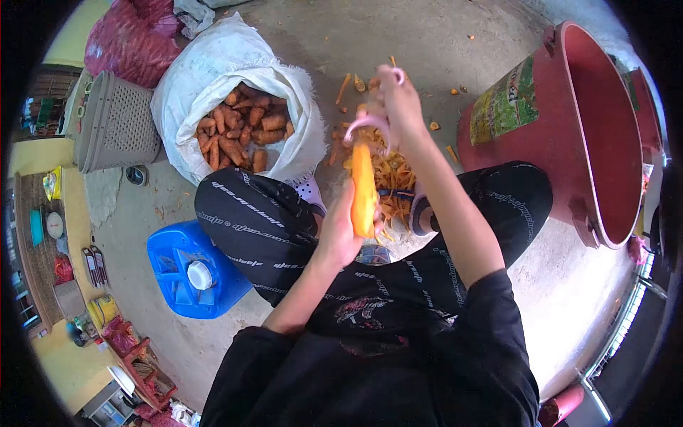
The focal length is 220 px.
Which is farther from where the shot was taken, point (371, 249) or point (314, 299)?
point (371, 249)

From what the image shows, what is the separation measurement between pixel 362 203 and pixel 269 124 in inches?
19.97

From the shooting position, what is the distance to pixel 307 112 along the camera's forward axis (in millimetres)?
556

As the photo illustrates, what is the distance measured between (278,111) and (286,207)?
1.409 feet

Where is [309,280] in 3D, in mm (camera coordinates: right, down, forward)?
(-48, 95, 301)

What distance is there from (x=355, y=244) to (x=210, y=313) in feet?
1.426

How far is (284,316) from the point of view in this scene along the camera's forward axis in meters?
0.301

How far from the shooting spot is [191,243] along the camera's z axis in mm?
426

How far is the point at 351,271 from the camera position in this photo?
1.260 ft

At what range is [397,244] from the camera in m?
0.715

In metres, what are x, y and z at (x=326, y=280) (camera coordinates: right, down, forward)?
(-0.025, 0.100, 0.320)

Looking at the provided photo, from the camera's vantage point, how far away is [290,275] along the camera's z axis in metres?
0.341

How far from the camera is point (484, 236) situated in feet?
0.780

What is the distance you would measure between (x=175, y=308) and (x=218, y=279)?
23.3 centimetres

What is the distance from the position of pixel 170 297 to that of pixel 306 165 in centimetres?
59.3

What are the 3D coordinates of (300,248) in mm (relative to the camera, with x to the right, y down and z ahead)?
(-69, 57, 356)

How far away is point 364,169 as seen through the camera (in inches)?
11.39

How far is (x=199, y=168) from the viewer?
0.570m

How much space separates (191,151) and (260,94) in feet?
0.966
